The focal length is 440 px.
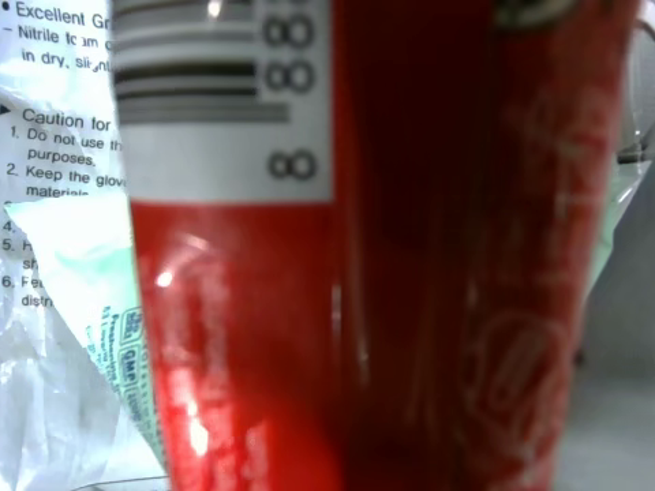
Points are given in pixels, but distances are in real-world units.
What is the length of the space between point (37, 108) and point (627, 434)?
13.5cm

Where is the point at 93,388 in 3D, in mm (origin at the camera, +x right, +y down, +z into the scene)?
(-42, 26, 81)

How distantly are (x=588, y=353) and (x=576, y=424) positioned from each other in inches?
0.67

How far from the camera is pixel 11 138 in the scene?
0.08 m

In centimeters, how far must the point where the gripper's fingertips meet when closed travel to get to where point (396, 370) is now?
4.8

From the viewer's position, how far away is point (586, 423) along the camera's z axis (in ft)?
0.31

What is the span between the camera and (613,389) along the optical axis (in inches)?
3.64

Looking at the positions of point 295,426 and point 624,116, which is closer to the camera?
point 295,426

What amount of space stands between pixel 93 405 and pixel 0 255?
31 mm

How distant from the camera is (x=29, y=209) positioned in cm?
8.1

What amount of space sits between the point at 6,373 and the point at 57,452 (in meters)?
0.02

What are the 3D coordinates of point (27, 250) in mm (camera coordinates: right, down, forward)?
(-53, 1, 81)

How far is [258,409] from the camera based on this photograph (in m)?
0.05

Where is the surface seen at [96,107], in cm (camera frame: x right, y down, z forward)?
(-4.0, -2.4, 7.9)

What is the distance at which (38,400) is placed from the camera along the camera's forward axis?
0.266ft

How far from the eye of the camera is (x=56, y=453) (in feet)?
0.27

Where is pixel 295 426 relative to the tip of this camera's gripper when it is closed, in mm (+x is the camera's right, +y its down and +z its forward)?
(-8, -14, -46)

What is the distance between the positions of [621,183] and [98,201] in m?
0.09

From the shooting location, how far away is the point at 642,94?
69mm

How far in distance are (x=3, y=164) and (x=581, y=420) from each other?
127 mm

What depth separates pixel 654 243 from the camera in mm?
86
